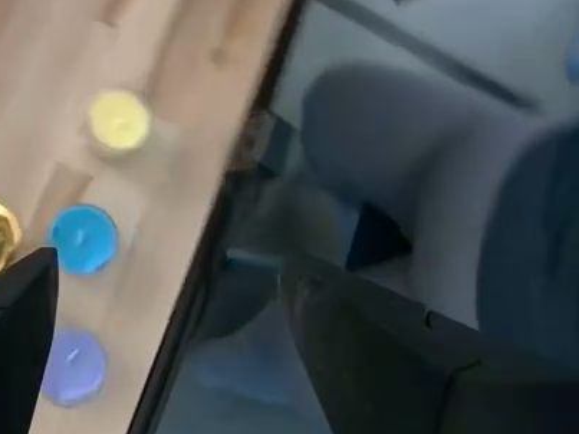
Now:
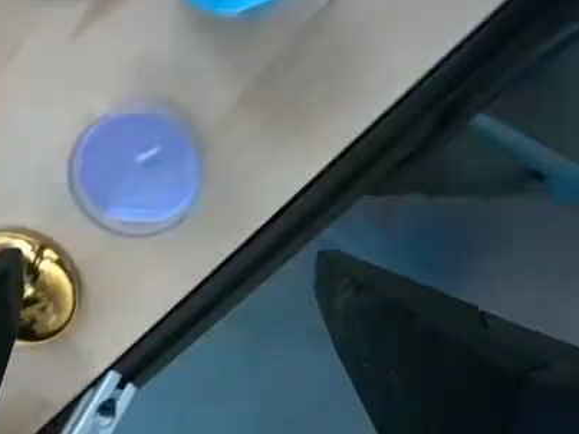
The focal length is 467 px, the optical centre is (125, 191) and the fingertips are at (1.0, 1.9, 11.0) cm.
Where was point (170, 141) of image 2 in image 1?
[81, 343]
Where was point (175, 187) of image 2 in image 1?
[92, 367]
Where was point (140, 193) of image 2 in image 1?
[74, 377]
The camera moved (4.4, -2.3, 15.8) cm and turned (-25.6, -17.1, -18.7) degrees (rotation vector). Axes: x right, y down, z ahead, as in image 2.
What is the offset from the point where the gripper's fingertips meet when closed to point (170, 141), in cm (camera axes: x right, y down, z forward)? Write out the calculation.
In image 1: (81, 343)
Lens distortion: small
With the camera's turn undone = (81, 343) rotated by (25.6, 17.1, 18.7) degrees = (209, 133)
Disparity in x = 209 - 170 = 39 px
Pixels from centre = 209 - 125 = 84 px
Depth = (focal length * move right - pixels from centre * move ahead) / disparity = (467 * 4.4 - 84 * 15.8) / 39 = (2054.8 - 1327.2) / 39 = 727.6 / 39 = 18.7 cm
Right of the camera = (x - centre x) * depth / focal length = (170 - 125) * 18.7 / 467 = 1.8 cm
Down from the camera = (y - centre y) * depth / focal length = (141 - 191) * 18.7 / 467 = -2.0 cm
Offset = (right, down, depth) - fingertips = (1.8, -2.0, 18.7) - (1.0, 1.9, 11.0) = (0.8, -3.9, 7.7) cm
Would closing now pinch that exact spot? no
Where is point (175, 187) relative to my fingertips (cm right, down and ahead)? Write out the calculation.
In image 1: (92, 367)
Lens distortion: small
With the camera's turn undone = (92, 367) rotated by (25.6, 17.1, 18.7) degrees = (212, 157)
Disparity in x = 212 - 175 = 37 px
Pixels from centre = 212 - 125 = 87 px
Depth = (focal length * move right - pixels from centre * move ahead) / disparity = (467 * 4.4 - 87 * 15.8) / 37 = (2054.8 - 1374.6) / 37 = 680.2 / 37 = 18.4 cm
Right of the camera = (x - centre x) * depth / focal length = (175 - 125) * 18.4 / 467 = 2.0 cm
Down from the camera = (y - centre y) * depth / focal length = (187 - 191) * 18.4 / 467 = -0.2 cm
Offset = (right, down, depth) - fingertips = (2.0, -0.2, 18.4) - (1.0, 1.9, 11.0) = (1.0, -2.1, 7.4) cm
Would closing now pinch that exact spot? no
